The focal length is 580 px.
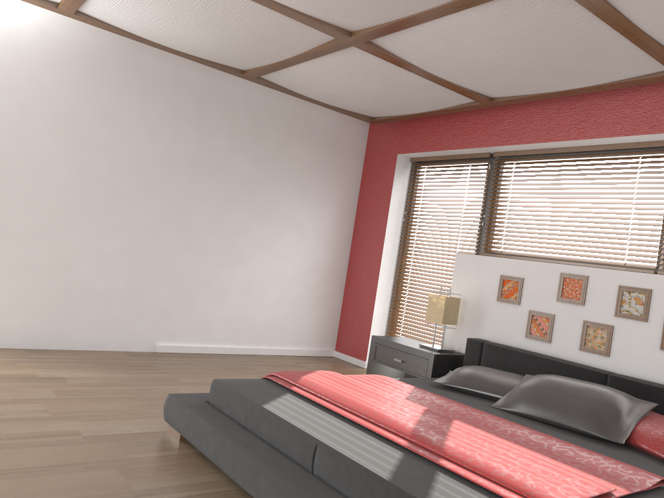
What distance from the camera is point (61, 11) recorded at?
3871 mm

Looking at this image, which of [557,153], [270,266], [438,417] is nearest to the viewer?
[438,417]

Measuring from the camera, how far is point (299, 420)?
2.39 metres

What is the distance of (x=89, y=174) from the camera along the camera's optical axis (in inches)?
173

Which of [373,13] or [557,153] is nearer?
[373,13]

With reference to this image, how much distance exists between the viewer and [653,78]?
11.3 ft

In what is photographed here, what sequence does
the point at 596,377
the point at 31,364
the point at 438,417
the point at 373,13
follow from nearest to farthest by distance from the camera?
the point at 438,417
the point at 373,13
the point at 596,377
the point at 31,364

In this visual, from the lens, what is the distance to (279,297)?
18.1 ft

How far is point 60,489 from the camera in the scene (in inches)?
83.4

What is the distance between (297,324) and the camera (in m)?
5.66

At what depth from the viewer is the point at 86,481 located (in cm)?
222

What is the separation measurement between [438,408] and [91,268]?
9.68 feet

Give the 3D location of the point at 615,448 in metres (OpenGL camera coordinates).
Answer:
(1.35, -0.95, -2.73)

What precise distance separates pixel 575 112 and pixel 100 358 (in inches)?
154

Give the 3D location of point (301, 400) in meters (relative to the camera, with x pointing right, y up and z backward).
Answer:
(-0.14, -0.72, -2.73)

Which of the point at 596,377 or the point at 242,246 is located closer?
the point at 596,377

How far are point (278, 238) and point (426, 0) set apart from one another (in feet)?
9.74

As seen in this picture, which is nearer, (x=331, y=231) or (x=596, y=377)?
(x=596, y=377)

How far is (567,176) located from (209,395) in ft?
10.0

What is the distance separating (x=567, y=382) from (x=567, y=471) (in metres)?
1.11

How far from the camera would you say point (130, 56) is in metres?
4.51

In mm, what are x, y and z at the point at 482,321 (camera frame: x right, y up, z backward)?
(1157, -557, -4431)

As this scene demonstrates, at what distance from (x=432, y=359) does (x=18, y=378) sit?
8.92ft
